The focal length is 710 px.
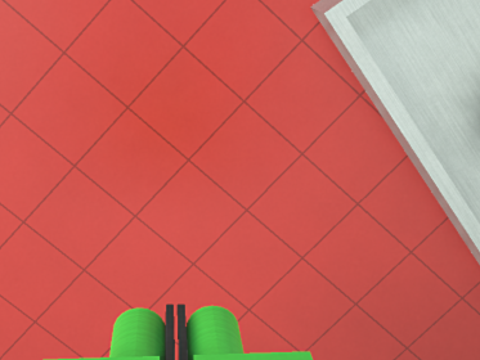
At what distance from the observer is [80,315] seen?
0.252 m

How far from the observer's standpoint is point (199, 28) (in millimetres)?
224

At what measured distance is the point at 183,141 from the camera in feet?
0.772

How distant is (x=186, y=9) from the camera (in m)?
0.221

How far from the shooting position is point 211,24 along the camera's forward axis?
0.734 ft
